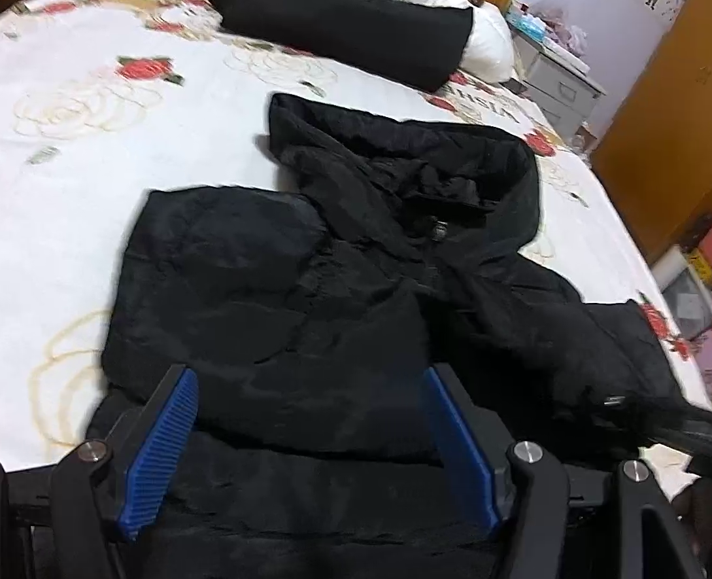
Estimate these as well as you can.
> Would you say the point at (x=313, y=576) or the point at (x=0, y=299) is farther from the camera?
Of the point at (x=313, y=576) and the point at (x=0, y=299), the more remote from the camera is the point at (x=0, y=299).
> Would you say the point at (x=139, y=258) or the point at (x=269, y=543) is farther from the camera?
Of the point at (x=139, y=258) and the point at (x=269, y=543), the more remote from the camera is the point at (x=139, y=258).
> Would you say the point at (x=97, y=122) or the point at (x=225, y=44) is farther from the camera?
Of the point at (x=97, y=122) and the point at (x=225, y=44), the more remote from the camera is the point at (x=225, y=44).
